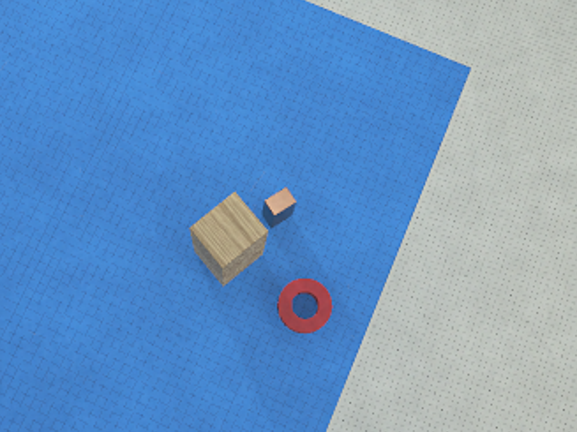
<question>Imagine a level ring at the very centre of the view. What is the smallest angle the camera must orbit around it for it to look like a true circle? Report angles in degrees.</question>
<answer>12</answer>
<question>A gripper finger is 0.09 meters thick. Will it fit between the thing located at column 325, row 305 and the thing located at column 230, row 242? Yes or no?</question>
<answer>no</answer>
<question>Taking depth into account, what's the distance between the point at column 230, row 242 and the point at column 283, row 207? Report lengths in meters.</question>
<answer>0.11</answer>
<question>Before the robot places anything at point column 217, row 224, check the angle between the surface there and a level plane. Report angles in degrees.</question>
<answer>0</answer>
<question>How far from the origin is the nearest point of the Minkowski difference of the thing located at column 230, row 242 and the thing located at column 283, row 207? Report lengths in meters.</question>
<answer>0.03</answer>
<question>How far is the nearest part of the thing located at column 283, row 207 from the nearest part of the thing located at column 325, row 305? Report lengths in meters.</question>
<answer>0.07</answer>
